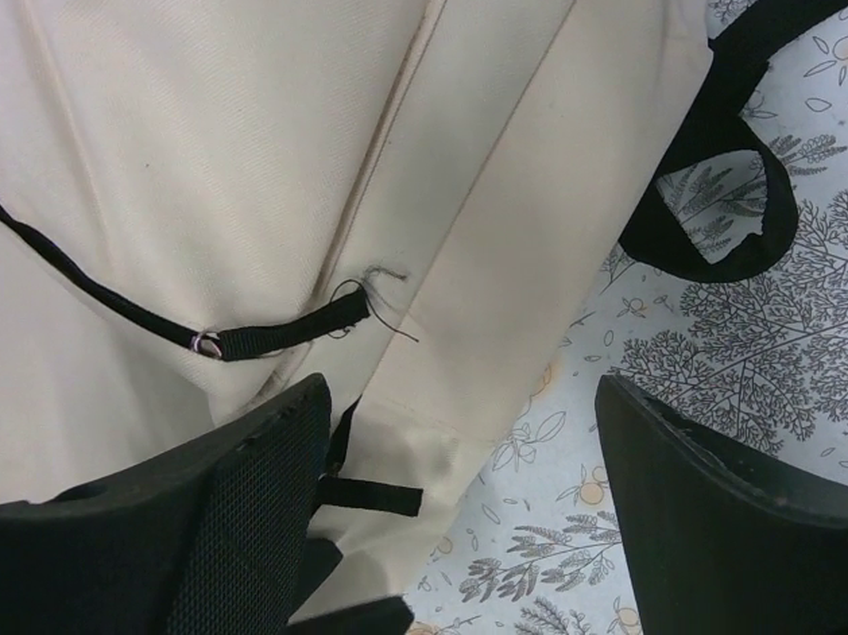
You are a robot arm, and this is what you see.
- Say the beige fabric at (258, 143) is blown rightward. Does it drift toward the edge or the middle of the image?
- The middle
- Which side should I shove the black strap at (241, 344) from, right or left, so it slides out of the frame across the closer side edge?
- Right
